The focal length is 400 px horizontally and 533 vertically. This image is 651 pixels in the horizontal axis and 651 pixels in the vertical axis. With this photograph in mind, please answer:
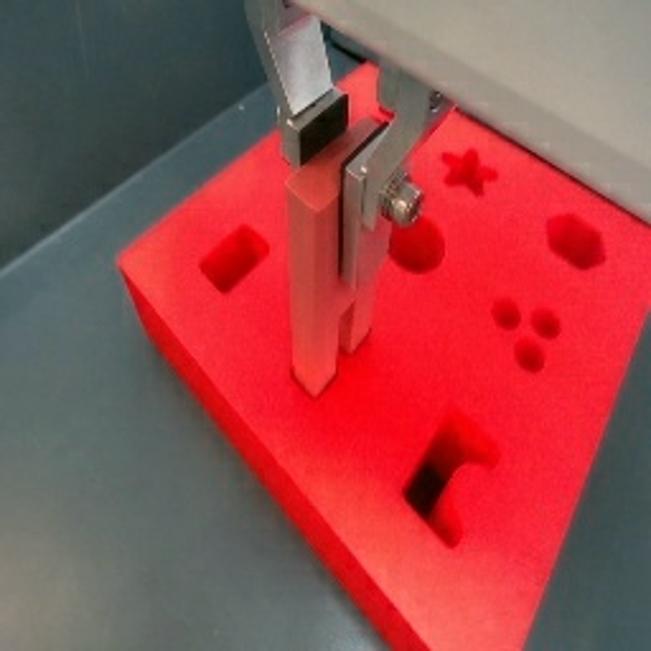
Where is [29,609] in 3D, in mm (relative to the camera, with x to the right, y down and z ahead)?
(-134, 99, 183)

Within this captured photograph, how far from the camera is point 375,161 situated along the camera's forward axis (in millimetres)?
110

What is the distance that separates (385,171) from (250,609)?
161 mm

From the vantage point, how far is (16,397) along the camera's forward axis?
23.2cm

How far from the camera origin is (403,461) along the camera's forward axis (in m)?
0.17

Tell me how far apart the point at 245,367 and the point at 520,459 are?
12.5 centimetres

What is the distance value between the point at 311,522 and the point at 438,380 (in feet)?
0.25

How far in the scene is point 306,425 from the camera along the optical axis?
174mm

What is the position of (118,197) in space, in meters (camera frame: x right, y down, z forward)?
(-0.161, -0.077, 0.317)

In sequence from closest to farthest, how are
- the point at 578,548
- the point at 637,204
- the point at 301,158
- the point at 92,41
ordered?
the point at 637,204
the point at 301,158
the point at 578,548
the point at 92,41

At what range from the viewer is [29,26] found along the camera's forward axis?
251 mm

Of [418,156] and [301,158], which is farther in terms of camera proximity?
[418,156]

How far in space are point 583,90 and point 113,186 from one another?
1.101 ft

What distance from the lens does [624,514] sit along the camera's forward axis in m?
0.21

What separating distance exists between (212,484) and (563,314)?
19.7 centimetres

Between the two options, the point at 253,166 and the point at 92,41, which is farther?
the point at 92,41

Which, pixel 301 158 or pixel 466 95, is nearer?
pixel 466 95

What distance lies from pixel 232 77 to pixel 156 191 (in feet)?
0.38

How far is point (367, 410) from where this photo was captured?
17.8 centimetres

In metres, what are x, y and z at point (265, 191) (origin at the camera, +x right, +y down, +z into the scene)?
(-0.032, -0.061, 0.243)

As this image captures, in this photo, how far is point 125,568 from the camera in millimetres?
192

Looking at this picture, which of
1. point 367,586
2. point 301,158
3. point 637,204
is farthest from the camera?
point 367,586

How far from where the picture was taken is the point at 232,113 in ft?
1.22
